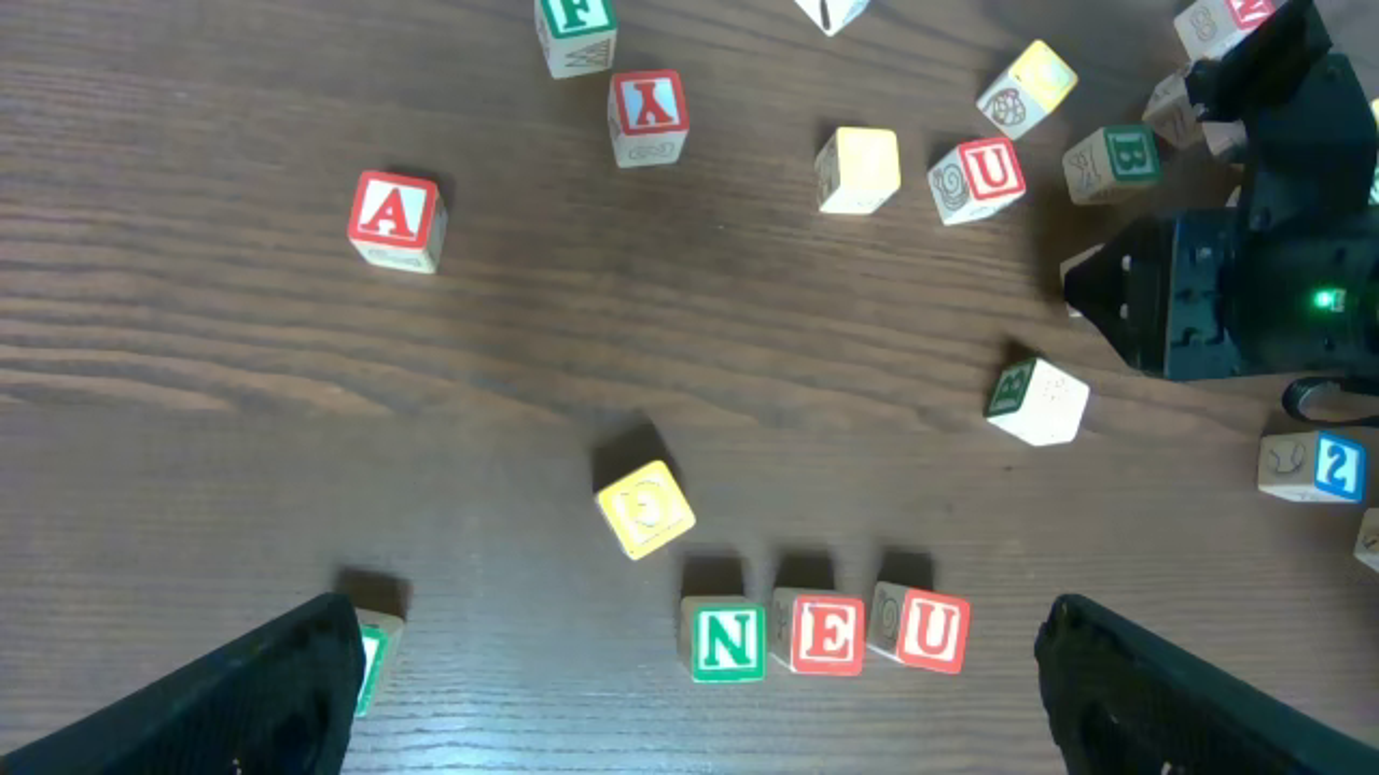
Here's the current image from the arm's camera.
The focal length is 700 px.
Input: Check whether the width of the yellow cube at pixel (643, 506) is under 6 cm.
Output: yes
Input: what depth is the block at pixel (1315, 466) at
Measure in centimeters.
Output: 34.5
Input: Distance of the block at pixel (1315, 466) relative to the red-edged cube at pixel (815, 616)? Measure in centimeters.
Output: 27.2
